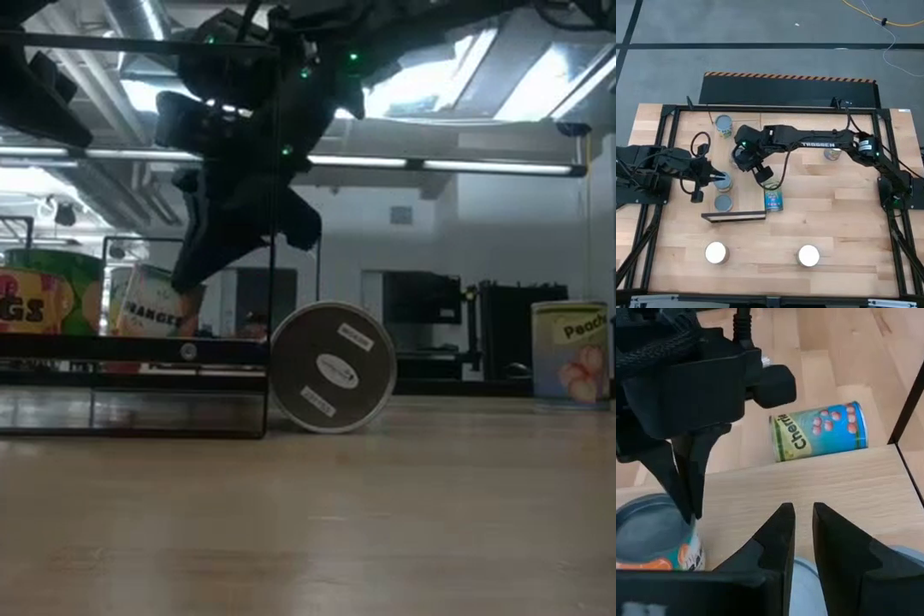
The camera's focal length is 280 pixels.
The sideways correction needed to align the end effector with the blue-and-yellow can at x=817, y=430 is 3.2 cm to the right.
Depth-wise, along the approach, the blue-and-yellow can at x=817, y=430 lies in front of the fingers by 18.6 cm.
